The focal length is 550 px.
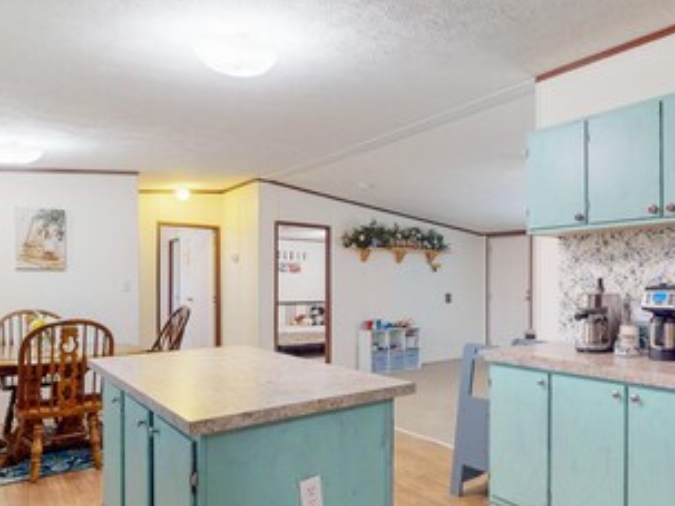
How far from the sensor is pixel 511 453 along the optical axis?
8.16 ft

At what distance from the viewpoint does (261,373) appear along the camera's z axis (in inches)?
80.7

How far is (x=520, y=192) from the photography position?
242 inches

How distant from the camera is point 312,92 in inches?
140

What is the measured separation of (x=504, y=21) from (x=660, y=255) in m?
1.30

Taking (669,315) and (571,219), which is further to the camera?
(571,219)

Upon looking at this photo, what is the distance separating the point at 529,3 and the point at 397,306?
19.3ft

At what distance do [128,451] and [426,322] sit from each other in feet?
20.9

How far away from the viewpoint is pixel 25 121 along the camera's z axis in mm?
4334

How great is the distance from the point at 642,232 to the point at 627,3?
1.03 metres

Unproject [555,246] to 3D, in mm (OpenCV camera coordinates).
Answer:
(1255, -39, 2924)

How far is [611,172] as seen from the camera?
227 cm

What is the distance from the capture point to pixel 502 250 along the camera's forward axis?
8554mm

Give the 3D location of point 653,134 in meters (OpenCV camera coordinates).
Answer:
(1.34, -0.50, 2.09)

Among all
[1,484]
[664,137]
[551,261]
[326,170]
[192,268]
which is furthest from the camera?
[192,268]

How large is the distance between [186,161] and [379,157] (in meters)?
1.84

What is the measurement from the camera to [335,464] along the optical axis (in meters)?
1.62

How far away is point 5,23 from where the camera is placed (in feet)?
9.12

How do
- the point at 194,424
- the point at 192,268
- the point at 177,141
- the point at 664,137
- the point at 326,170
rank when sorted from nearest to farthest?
1. the point at 194,424
2. the point at 664,137
3. the point at 177,141
4. the point at 326,170
5. the point at 192,268

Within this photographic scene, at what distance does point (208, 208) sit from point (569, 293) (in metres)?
5.79

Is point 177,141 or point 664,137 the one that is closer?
point 664,137

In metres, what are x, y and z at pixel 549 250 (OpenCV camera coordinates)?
(1.24, -0.01, 2.99)

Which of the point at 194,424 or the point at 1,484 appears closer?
the point at 194,424
